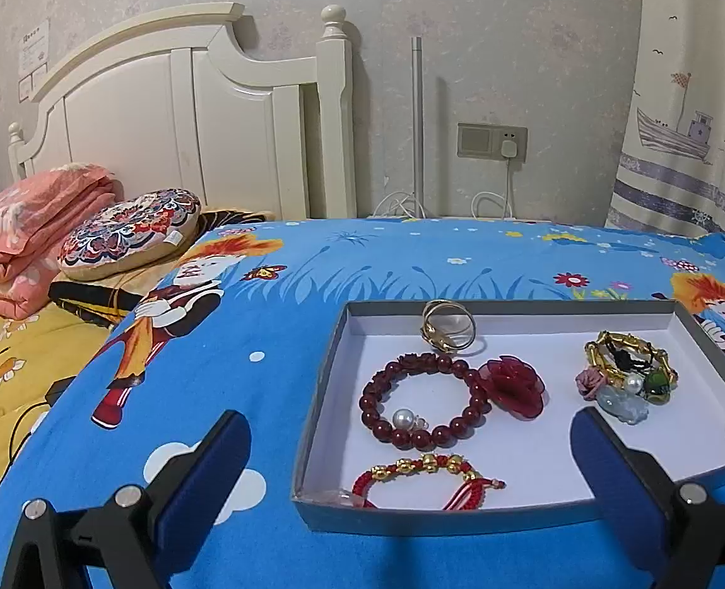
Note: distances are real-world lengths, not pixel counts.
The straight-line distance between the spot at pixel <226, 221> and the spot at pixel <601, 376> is 87 centimetres.
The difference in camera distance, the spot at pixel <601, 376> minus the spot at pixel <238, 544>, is 6 centimetres.
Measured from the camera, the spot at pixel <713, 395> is 20 centimetres away.
